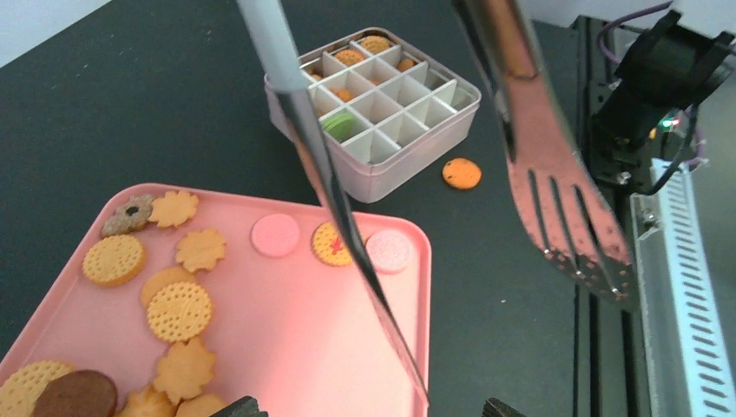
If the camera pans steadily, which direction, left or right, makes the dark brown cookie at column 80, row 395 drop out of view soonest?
right
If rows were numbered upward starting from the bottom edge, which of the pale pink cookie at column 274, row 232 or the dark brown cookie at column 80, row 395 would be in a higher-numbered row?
the pale pink cookie
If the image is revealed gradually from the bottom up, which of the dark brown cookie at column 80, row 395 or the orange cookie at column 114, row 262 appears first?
the dark brown cookie
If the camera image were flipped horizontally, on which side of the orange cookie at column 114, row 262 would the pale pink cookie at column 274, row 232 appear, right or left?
left
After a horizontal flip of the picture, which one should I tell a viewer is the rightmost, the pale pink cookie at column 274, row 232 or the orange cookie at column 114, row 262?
the orange cookie
